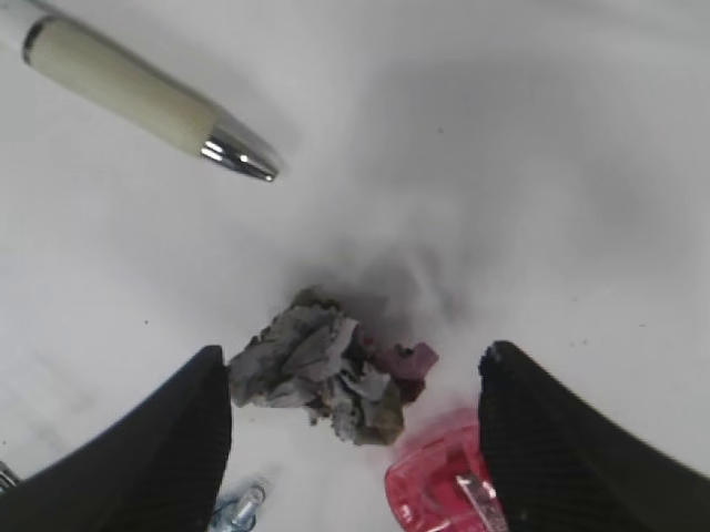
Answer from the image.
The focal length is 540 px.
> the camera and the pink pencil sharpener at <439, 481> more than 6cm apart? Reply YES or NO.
YES
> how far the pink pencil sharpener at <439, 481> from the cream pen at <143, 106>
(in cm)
approximately 11.8cm
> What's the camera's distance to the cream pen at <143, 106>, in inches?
approximately 4.5in
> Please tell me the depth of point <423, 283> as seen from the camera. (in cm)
approximately 13.7cm
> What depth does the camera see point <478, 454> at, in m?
approximately 0.144m
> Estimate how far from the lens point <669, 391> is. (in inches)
approximately 5.7in
